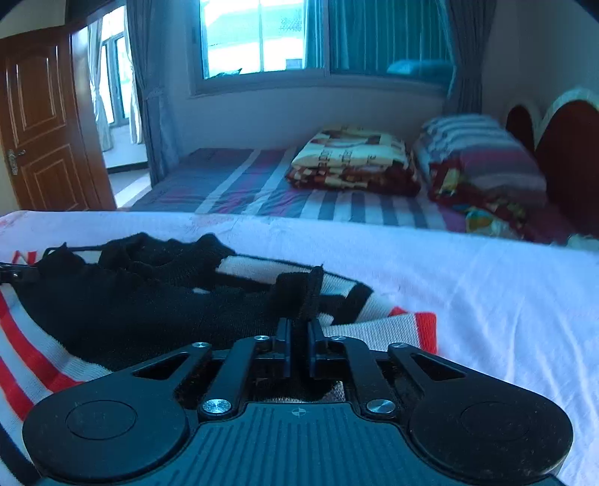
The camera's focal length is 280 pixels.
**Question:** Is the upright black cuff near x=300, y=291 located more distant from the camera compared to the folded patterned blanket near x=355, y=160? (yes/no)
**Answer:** No

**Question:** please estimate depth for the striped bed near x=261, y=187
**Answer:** Maybe 108.3 centimeters.

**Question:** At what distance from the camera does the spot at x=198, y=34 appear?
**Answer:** The depth is 126.4 centimeters.

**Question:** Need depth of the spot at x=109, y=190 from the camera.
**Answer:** The spot at x=109, y=190 sits about 212.2 centimeters away.

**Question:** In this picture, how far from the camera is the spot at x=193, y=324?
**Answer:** 13.6 centimeters, roughly.

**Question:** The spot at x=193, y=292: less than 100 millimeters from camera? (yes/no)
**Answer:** No

